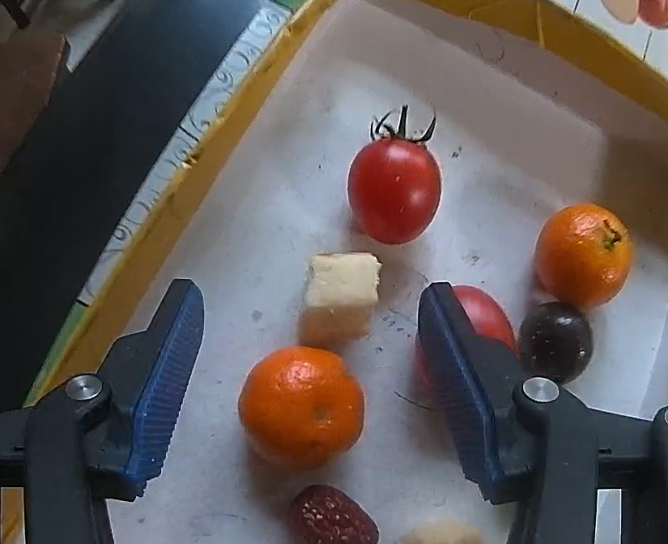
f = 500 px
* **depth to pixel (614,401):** 6.6 in
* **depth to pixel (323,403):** 5.1 in
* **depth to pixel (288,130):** 6.7 in
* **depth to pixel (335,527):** 5.4 in
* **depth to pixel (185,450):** 5.9 in
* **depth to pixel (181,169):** 5.0 in
